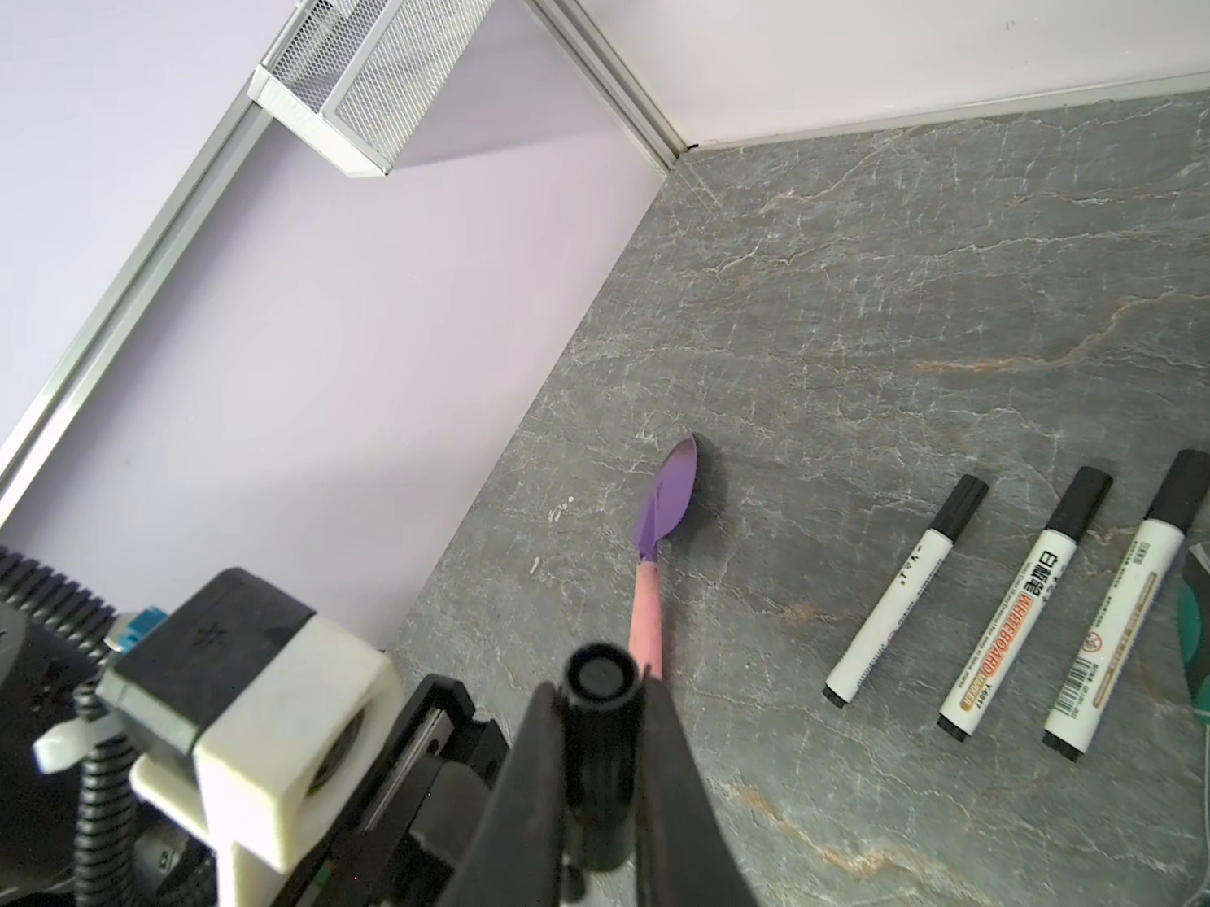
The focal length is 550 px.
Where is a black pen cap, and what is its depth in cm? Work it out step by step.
Position in the image: (1076, 508)
Endpoints: (1062, 533), (1099, 470)
Apparent size = sqrt((1099 - 1062)**2 + (533 - 470)**2) = 73 px
Real size ~ 3.4 cm
Depth = focal length * real size / apparent size = 550 * 3.4 / 73 = 25.6 cm
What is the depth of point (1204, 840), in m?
0.199
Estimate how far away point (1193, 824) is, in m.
0.202
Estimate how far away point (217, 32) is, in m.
0.468
